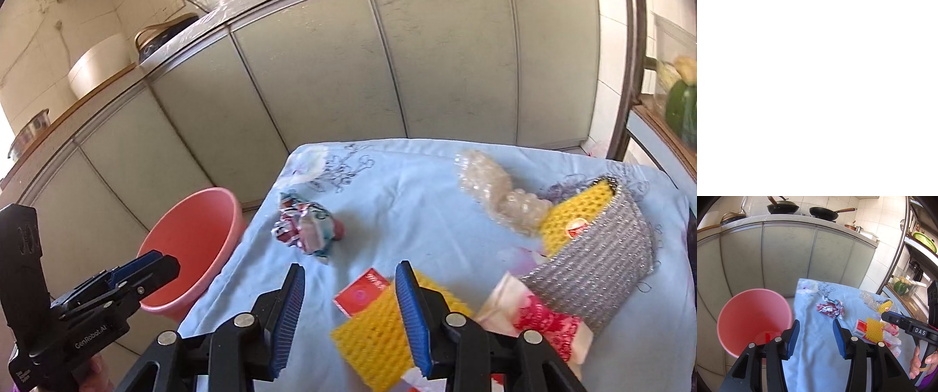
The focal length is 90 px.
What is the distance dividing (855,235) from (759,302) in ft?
2.946

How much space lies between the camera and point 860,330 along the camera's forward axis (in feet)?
0.682

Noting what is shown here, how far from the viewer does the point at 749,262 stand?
0.533 metres

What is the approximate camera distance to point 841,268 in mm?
890

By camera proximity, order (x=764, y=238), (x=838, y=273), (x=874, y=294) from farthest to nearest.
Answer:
(x=838, y=273)
(x=764, y=238)
(x=874, y=294)

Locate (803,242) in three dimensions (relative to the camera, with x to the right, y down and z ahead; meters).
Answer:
(-0.098, -0.423, 0.601)

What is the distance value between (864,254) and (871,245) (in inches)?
6.11

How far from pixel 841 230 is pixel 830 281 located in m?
0.531

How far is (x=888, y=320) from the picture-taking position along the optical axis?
138 mm

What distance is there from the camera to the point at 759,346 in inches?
2.63

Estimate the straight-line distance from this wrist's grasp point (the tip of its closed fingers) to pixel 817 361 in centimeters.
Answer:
9.6

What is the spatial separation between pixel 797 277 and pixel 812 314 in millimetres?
617

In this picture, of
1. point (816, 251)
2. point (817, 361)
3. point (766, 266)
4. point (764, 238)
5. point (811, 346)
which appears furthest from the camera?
point (816, 251)

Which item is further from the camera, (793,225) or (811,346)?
(793,225)

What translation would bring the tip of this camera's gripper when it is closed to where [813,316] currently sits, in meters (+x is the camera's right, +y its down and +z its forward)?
(-0.009, 0.015, 0.114)

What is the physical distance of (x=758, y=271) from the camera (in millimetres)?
618

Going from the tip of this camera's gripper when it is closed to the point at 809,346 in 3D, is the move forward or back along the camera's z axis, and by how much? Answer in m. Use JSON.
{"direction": "forward", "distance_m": 0.047}

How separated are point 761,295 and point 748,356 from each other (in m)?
0.261

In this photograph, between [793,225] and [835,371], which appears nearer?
[835,371]

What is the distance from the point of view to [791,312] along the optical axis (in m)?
0.225

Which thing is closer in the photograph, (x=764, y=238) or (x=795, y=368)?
(x=795, y=368)

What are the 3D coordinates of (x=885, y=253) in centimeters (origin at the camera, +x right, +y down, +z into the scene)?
(77.0, -50.1, 74.2)

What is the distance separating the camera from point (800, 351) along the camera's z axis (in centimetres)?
15.9

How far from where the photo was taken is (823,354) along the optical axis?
17.1 cm

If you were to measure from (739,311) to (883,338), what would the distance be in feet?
1.444

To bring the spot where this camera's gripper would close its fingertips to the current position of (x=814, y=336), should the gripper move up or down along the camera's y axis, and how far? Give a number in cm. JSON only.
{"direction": "down", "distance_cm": 5.2}

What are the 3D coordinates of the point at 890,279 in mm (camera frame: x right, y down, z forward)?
(529, -136, 501)
